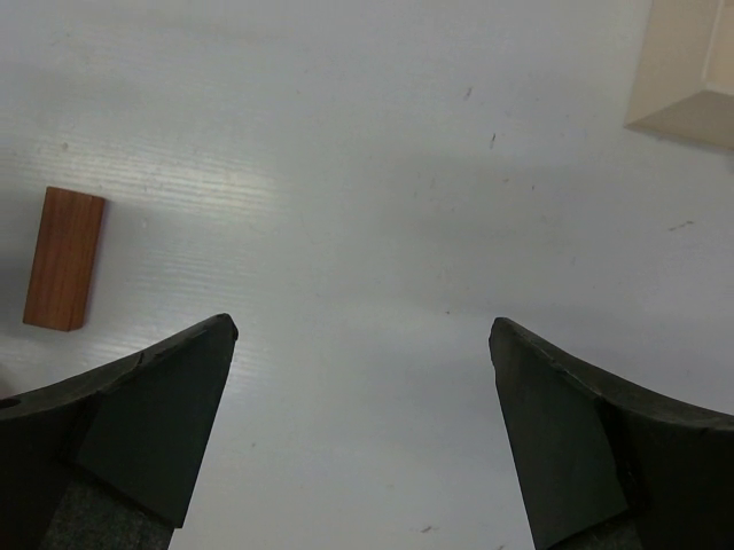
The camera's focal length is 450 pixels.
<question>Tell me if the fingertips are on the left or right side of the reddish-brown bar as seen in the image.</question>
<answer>Right.</answer>
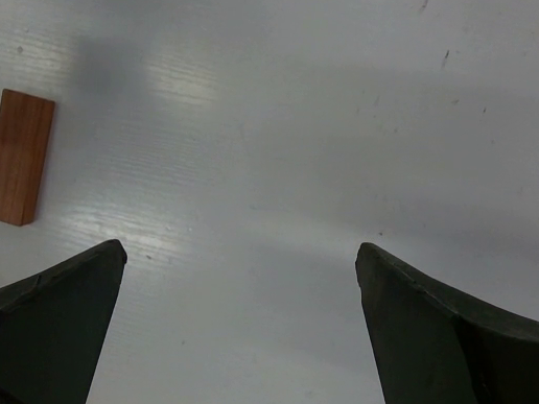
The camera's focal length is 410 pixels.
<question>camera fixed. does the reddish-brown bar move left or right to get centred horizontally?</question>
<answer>Right.</answer>
